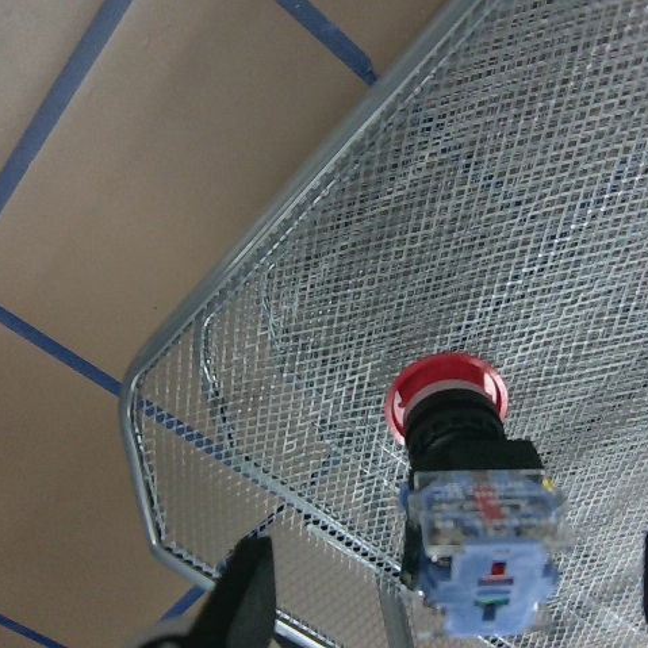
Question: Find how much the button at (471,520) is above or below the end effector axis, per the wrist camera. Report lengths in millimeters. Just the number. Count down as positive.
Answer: -9

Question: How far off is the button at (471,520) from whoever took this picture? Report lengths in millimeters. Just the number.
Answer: 157

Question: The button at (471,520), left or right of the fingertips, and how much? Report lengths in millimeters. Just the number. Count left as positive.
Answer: -4

